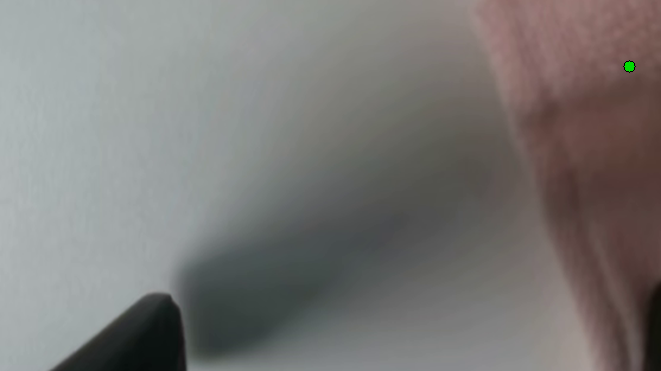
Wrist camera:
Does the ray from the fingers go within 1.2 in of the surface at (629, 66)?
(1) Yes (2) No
(2)
